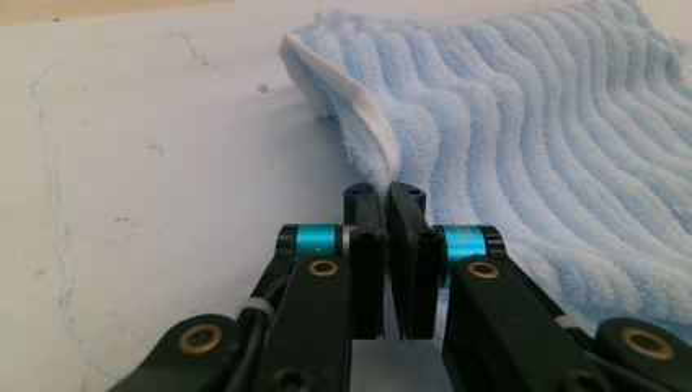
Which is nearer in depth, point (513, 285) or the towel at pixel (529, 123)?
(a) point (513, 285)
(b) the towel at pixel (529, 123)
a
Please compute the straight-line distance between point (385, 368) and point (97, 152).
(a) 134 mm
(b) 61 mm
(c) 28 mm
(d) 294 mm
a
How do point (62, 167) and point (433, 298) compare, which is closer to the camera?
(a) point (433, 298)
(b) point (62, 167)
a
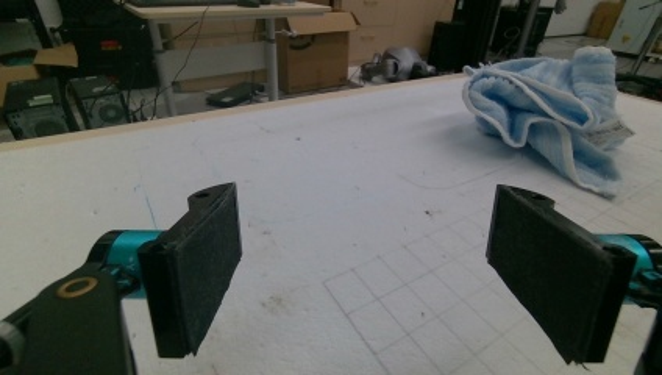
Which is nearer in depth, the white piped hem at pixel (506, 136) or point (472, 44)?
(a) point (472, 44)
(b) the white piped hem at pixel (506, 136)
b
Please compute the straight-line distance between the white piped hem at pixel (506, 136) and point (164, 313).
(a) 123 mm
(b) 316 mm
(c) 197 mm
b
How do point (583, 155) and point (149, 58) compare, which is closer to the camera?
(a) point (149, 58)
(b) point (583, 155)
b
